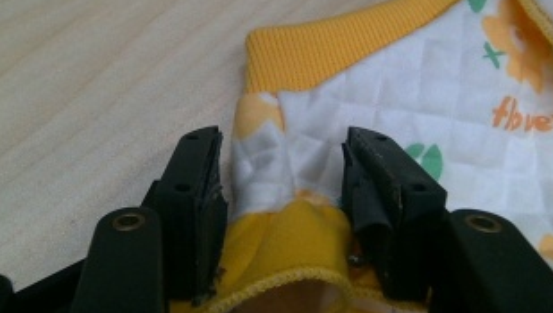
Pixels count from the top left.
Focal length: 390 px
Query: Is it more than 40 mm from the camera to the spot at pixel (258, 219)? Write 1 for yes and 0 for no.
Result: 1
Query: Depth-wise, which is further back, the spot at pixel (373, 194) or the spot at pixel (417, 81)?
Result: spot at pixel (417, 81)
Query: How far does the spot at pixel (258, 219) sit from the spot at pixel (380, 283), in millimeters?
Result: 28
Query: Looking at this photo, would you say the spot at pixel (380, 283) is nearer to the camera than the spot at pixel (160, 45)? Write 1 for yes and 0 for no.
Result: 1
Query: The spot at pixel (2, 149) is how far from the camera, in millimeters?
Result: 107
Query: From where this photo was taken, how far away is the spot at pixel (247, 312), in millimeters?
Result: 89
